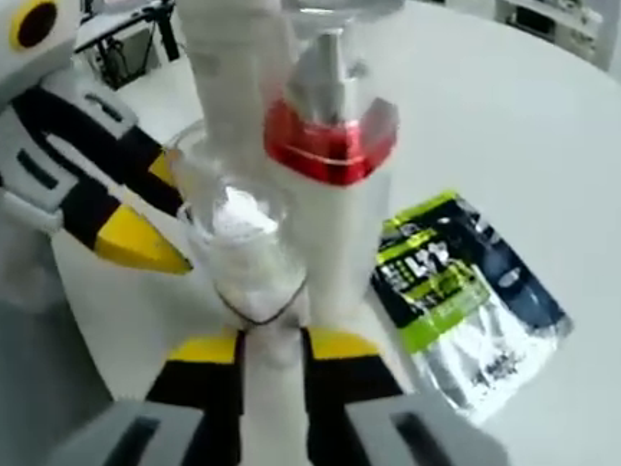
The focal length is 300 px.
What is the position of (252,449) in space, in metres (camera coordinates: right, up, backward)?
(-0.027, -0.121, -0.133)

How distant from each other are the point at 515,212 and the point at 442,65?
12.18 inches

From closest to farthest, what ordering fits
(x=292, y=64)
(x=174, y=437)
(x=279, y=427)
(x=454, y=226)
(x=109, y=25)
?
1. (x=174, y=437)
2. (x=292, y=64)
3. (x=279, y=427)
4. (x=454, y=226)
5. (x=109, y=25)

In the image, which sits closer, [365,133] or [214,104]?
[365,133]

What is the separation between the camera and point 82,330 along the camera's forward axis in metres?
0.17

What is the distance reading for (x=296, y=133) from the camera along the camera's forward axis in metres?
0.09

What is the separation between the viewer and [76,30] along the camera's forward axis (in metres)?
0.09

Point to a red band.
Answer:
(329, 160)

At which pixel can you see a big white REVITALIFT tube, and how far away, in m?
(227,9), 0.076 m

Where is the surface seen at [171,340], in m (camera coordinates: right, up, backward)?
(-0.087, -0.073, -0.173)

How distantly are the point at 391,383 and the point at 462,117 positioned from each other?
13.02 inches

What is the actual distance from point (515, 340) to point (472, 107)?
28.9cm

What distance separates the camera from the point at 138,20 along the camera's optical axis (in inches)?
15.99

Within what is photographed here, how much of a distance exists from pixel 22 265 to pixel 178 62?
1.575 ft

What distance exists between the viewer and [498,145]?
0.27 m

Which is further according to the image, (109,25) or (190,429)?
(109,25)

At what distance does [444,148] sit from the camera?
27.3cm

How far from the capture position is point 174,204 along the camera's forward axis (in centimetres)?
14.5

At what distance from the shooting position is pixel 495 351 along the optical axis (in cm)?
15.3
